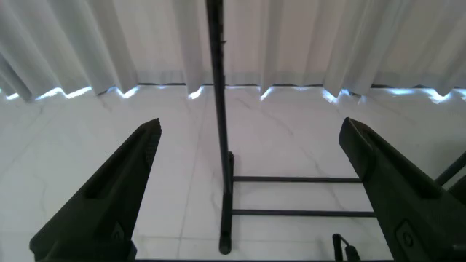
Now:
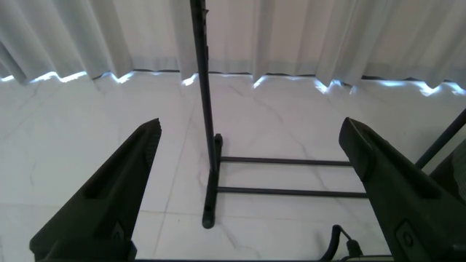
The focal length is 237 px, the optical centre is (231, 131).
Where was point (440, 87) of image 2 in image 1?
[450, 94]
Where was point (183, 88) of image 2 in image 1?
[189, 102]
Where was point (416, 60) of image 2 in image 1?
[426, 67]
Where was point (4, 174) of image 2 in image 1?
[14, 200]
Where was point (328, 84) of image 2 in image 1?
[336, 94]
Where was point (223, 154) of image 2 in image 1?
[235, 174]
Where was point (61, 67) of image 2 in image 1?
[66, 82]
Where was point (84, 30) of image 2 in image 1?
[89, 47]
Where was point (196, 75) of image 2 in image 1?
[202, 87]
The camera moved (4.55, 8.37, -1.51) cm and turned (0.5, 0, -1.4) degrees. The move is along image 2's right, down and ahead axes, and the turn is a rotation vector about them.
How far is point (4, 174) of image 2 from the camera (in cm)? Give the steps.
Same point in image 1: (14, 200)
Lens distortion: too large to triangulate
Estimated depth: about 88.8 cm
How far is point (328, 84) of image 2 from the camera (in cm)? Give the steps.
Same point in image 1: (336, 94)
Lens distortion: small
Corrected for the turn = (336, 94) rotated by (-0.5, 0, 1.4) degrees = (337, 99)
Shift in y = 99 - 84 = 15 px
Pixels from centre = 99 - 131 = -32 px
Depth = (focal length * move down - pixels from centre * move ahead) / shift = (237 * 8.37 - (-32) * (-1.51)) / 15 = (1983.69 - 48.32) / 15 = 1935.37 / 15 = 129.0 cm
